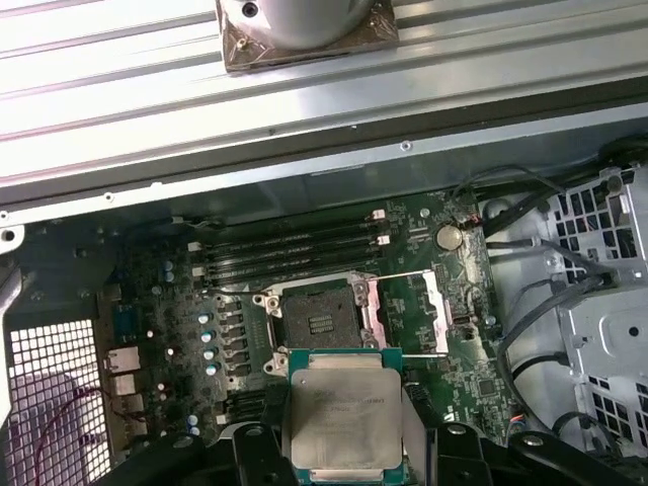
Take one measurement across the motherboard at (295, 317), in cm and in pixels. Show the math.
Physical size ~ 30.8 cm
Endpoints: (109, 317), (497, 317)
Apparent size = 497 - 109 = 388 px
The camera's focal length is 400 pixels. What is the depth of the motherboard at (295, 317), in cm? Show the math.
Distance from the camera = focal length * physical size / apparent size = 400 * 30.8 / 388 = 31.8 cm
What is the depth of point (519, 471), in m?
0.10
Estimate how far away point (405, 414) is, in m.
0.15
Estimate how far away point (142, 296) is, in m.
0.33
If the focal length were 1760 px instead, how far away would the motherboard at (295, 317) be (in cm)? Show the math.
Distance from the camera = focal length * physical size / apparent size = 1760 * 30.8 / 388 = 139.7 cm
